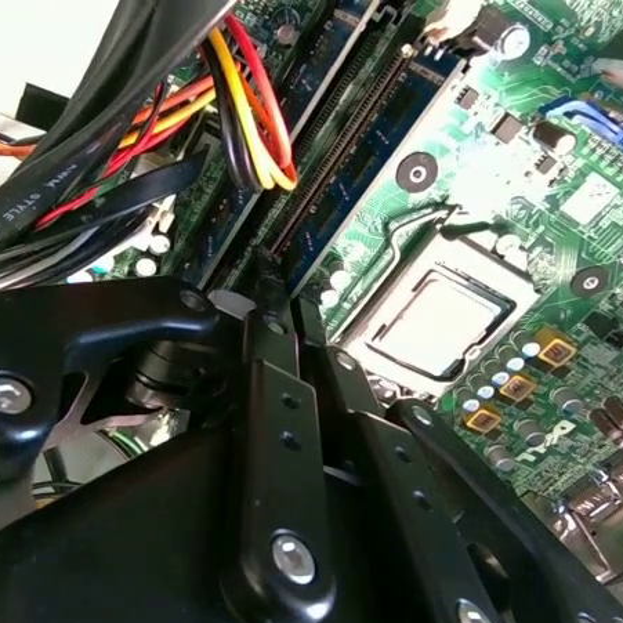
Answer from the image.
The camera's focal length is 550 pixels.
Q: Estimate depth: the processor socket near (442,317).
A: It's about 17.9 centimeters away.
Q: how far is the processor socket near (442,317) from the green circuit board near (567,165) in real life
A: My estimate is 5.6 centimeters.
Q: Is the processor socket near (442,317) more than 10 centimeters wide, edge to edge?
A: no
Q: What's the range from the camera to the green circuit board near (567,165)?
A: Maybe 15.6 centimeters.
